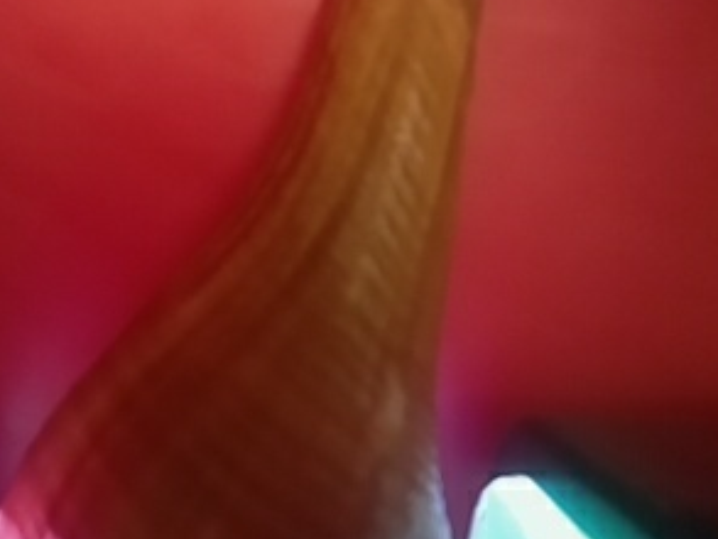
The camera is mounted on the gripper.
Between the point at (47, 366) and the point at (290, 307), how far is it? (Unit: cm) ~2.7 cm
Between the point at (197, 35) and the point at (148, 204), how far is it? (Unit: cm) ~1.7 cm
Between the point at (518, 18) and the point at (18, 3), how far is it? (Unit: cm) ~4.7 cm
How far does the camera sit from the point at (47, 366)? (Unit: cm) ~7.7 cm
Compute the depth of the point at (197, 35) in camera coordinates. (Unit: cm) ~7.4 cm
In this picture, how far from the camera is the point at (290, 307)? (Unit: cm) ~6.8 cm
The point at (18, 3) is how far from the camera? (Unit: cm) ~7.1 cm
